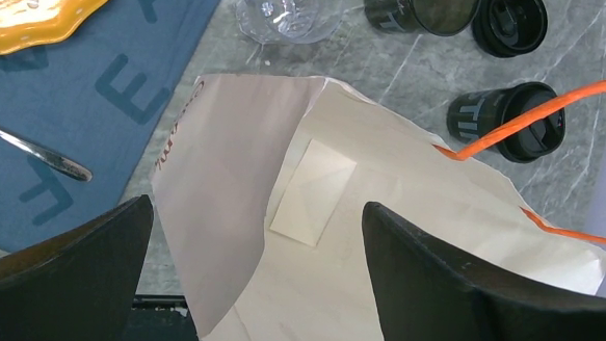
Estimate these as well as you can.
Would a move to the left bring the gripper in line with the orange handle at pixel 494,135? Answer yes or no.

no

Please estimate how far the orange handle at pixel 494,135 lies ahead of the gripper tips along its pointing axis.

31mm

